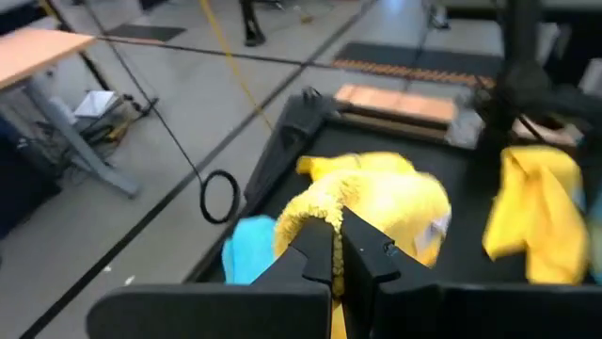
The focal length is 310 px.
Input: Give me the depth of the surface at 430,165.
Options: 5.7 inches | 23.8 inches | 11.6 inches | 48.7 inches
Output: 23.8 inches
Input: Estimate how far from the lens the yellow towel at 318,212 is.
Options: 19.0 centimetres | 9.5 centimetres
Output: 9.5 centimetres
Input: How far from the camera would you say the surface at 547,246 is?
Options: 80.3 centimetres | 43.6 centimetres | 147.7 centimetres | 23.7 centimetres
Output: 43.6 centimetres
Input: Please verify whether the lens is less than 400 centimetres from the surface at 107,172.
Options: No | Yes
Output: Yes
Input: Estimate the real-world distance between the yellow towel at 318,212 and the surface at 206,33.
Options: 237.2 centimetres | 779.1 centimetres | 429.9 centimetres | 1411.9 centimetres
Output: 429.9 centimetres
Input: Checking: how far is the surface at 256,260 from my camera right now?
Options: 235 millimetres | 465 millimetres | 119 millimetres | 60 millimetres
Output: 465 millimetres
